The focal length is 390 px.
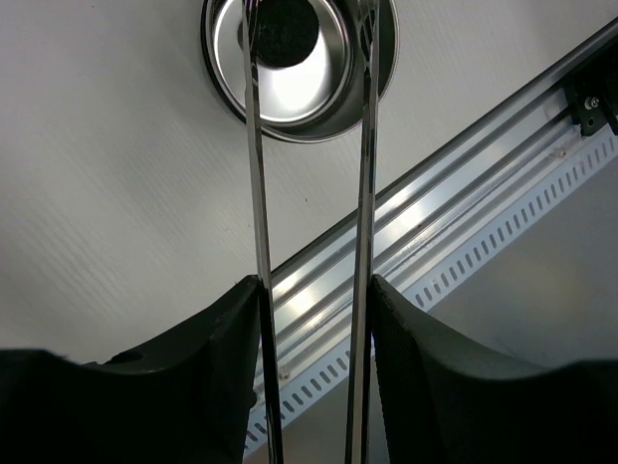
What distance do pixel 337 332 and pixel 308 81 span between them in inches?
8.69

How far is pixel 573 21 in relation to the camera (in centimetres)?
35.8

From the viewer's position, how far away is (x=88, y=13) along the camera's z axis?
238mm

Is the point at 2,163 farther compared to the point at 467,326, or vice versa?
the point at 467,326

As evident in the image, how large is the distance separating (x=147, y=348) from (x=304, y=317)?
27.4cm

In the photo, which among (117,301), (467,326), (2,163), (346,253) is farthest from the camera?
(467,326)

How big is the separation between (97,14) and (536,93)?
1.222 ft

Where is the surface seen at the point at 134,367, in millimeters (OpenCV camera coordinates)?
(-29, 22, 63)

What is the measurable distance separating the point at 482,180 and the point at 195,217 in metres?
0.269

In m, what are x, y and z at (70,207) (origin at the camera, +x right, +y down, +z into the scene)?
(-0.164, -0.017, 0.265)

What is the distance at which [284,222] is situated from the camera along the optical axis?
319 mm

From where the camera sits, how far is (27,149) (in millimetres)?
248

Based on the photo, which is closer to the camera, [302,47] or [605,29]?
[302,47]

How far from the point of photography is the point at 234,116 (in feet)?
0.929

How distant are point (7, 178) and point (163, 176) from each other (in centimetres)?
9.5

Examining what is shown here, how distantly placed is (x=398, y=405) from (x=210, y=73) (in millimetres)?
238

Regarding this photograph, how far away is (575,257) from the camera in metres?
0.450

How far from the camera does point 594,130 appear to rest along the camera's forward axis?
0.394 metres

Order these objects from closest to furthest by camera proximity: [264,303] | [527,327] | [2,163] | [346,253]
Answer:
[264,303] < [2,163] < [346,253] < [527,327]

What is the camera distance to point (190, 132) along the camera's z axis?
27.7 centimetres

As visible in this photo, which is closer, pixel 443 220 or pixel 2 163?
pixel 2 163

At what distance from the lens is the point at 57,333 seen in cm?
28.5

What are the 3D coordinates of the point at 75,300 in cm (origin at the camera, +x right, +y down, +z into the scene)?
(-17.1, 5.0, 28.3)
